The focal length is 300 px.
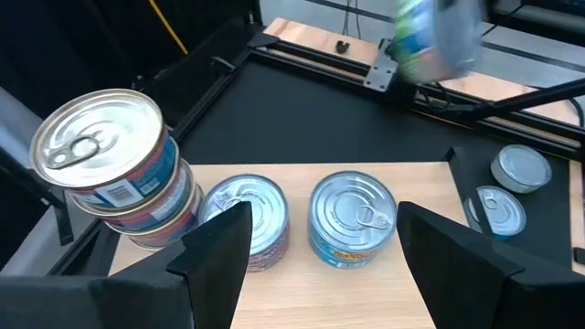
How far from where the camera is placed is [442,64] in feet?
0.78

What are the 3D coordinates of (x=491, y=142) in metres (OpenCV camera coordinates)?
(0.391, -0.050, 0.585)

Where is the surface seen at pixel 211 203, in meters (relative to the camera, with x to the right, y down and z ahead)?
(-0.082, 0.035, 0.291)

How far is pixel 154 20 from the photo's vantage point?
5.130 feet

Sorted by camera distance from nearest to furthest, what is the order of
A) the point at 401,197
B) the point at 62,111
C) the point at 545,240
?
the point at 62,111, the point at 401,197, the point at 545,240

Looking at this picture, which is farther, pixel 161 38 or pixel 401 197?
pixel 161 38

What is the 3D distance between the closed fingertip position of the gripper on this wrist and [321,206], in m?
0.18

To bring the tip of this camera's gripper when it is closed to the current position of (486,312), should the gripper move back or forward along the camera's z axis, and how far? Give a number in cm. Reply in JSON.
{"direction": "back", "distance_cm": 4.6}

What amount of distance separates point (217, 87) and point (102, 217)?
0.47 m

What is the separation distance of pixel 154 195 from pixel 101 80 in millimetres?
1536

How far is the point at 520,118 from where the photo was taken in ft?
1.97

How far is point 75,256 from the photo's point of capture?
1.488 ft

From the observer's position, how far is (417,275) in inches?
3.65

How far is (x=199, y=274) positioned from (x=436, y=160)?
0.58m

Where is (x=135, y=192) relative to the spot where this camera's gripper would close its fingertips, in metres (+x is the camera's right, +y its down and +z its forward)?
(-0.123, -0.001, 0.099)

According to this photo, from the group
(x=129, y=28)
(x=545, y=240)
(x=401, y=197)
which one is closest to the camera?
(x=401, y=197)

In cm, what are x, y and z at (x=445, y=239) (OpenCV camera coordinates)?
(3.9, 1.9, 7.7)

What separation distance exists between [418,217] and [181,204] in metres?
0.22

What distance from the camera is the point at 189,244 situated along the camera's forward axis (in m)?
0.07

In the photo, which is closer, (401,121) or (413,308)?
(413,308)

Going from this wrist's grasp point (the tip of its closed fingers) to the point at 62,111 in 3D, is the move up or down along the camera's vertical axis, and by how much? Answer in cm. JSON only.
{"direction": "up", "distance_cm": 6.1}

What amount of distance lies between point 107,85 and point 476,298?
1783mm

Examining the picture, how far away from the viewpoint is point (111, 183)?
0.19m

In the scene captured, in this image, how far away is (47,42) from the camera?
111.2 centimetres

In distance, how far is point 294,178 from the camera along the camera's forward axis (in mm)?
377

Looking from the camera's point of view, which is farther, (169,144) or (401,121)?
(401,121)

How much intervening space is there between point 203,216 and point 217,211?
0.044 ft
